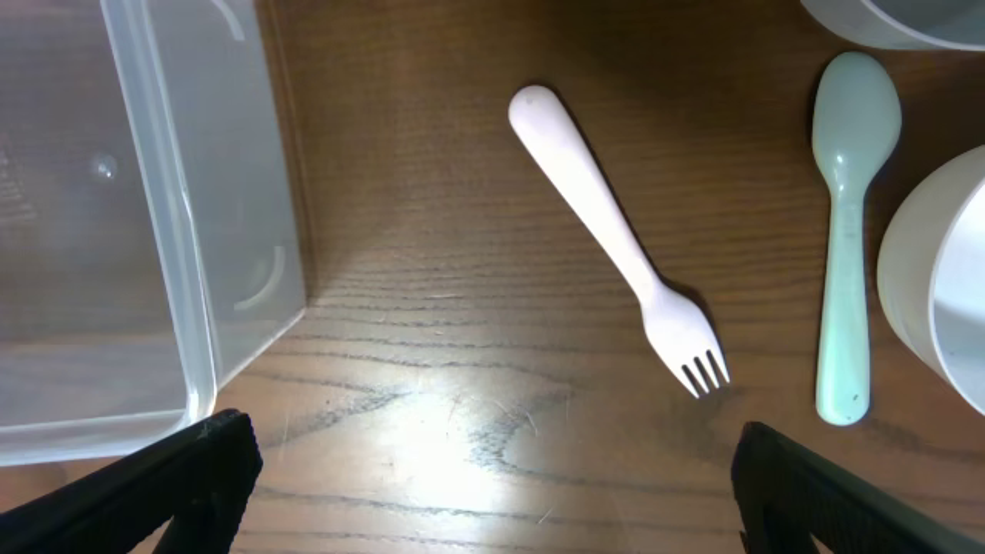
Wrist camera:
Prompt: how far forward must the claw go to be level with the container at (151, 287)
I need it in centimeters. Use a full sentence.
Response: Counting only the direction the gripper points, the container at (151, 287) is ahead of the jaw tips by 14.3 centimeters.

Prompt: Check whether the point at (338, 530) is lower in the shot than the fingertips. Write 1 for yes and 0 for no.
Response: 1.

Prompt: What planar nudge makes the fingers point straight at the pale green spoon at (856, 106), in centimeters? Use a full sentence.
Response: Relative to where the gripper currently aims, the pale green spoon at (856, 106) lies 14.6 centimeters right and 5.0 centimeters up.

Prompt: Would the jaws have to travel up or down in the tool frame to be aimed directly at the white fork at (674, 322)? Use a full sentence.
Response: For pointing at the white fork at (674, 322), the required vertical shift in the gripper's frame is down.

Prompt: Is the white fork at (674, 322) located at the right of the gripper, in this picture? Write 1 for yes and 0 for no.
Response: 1

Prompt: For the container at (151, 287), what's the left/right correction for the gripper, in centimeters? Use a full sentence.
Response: To line the gripper up with the container at (151, 287), it needs to move 16.4 centimeters left.

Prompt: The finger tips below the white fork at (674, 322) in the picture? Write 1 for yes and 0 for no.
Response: 1.

